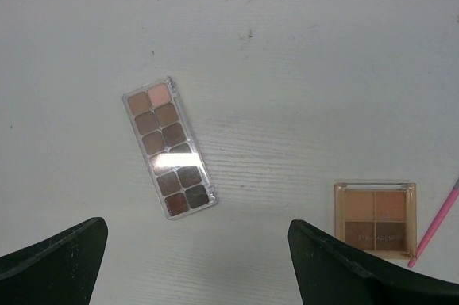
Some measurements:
Someone named the side of the long eyeshadow palette at (170, 152) that the square tan palette at (375, 212) is on and got it wrong. Which side did they name, right or left? left
Moving the long eyeshadow palette at (170, 152) only sideways to close the gap with the square tan palette at (375, 212), does it go left or right? right
Turn the image a quarter turn anticlockwise: which of the long eyeshadow palette at (170, 152) or the square tan palette at (375, 212) is then nearer the left-hand edge? the long eyeshadow palette
